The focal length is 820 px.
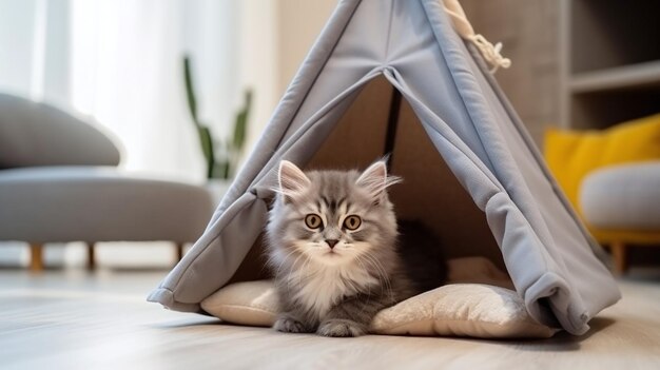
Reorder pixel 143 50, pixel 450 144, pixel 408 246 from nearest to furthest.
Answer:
pixel 450 144 → pixel 408 246 → pixel 143 50

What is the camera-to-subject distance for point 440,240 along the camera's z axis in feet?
7.81

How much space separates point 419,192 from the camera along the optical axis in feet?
7.95

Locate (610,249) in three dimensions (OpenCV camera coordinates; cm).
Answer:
(157, 36, 459)

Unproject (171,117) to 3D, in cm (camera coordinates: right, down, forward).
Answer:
(-95, -40, 490)

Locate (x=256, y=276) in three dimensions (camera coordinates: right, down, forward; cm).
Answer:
(-19, 24, 211)

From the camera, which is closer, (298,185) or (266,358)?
(266,358)

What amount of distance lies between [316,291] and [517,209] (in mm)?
459

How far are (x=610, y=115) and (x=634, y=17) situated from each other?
59 cm

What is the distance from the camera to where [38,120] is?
4.03m

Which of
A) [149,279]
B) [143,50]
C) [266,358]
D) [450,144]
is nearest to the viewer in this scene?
[266,358]

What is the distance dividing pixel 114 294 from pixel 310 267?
1.13 m

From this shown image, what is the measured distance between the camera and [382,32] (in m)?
1.93

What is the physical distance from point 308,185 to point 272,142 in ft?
0.58

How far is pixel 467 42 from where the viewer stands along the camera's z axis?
208cm

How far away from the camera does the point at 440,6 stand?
1.90 metres

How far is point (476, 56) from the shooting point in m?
2.08

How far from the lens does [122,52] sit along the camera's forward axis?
4.66 m

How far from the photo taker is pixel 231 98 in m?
5.26

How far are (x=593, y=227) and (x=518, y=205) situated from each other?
202cm

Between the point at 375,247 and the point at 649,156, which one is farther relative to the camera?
the point at 649,156

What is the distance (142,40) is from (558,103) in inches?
95.1
